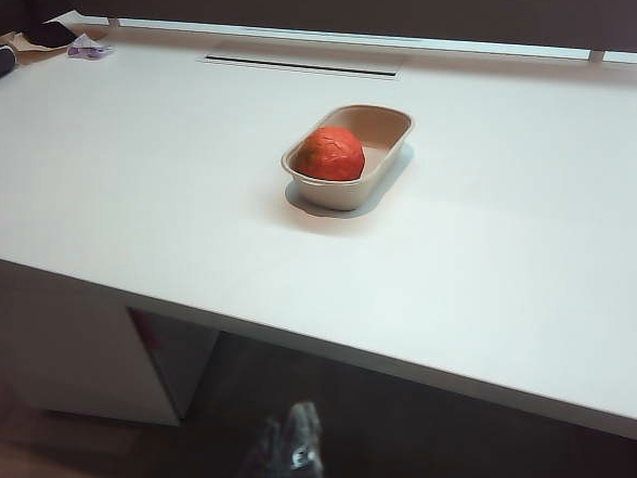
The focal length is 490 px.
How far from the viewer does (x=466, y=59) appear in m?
0.869

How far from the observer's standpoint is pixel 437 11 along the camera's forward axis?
0.854 meters

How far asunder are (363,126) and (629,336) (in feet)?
1.276

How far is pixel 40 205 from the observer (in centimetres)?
59.4

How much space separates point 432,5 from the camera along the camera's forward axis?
0.849 metres

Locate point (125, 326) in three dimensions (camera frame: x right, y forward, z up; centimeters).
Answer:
(-35.9, 93.1, -16.3)

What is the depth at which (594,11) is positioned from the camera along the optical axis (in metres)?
0.773

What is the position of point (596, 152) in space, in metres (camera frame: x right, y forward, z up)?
(0.348, 0.610, 0.109)

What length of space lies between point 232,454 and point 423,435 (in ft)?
1.432

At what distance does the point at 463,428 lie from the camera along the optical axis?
3.736 ft

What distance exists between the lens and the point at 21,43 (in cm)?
98.2

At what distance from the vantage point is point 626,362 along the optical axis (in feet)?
1.238

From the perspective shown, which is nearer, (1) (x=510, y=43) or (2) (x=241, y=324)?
(2) (x=241, y=324)

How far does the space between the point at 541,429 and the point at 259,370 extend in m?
0.691

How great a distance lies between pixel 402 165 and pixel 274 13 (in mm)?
524

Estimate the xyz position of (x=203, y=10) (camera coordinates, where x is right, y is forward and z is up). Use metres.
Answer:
(-0.235, 1.010, 0.466)

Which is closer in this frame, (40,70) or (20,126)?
(20,126)

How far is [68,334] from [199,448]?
1.313ft

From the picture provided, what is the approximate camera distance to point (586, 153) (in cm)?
60.9

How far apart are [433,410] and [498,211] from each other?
785mm

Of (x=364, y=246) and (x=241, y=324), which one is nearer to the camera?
(x=241, y=324)

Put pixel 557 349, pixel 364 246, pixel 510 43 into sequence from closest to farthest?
1. pixel 557 349
2. pixel 364 246
3. pixel 510 43

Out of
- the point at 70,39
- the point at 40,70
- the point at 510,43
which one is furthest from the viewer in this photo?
the point at 70,39
